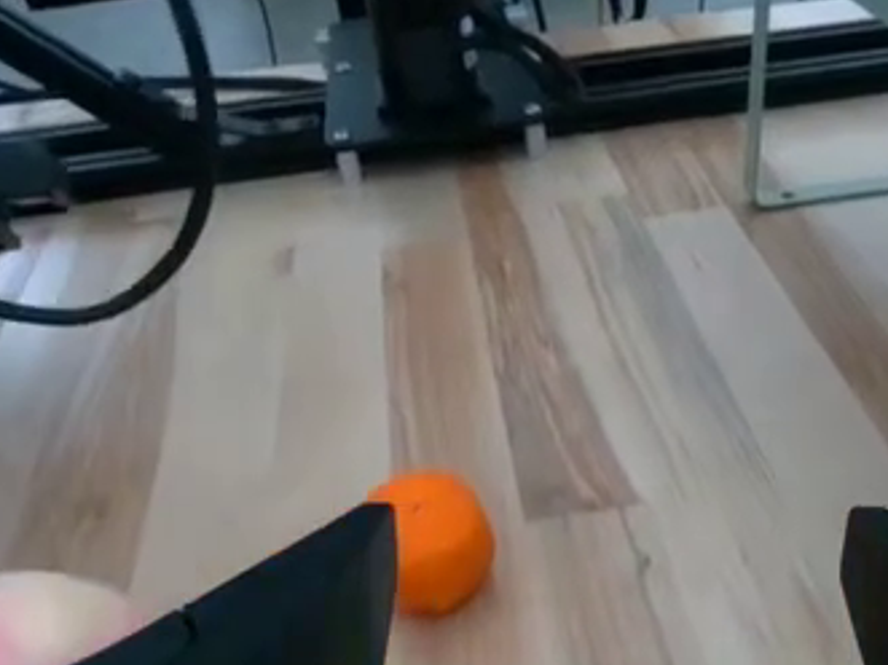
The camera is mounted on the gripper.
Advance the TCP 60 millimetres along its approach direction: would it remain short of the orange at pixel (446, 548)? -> yep
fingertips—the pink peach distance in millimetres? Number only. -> 153
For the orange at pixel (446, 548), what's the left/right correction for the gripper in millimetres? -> left: 40
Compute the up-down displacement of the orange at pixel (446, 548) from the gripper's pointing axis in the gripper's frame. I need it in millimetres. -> down: 76
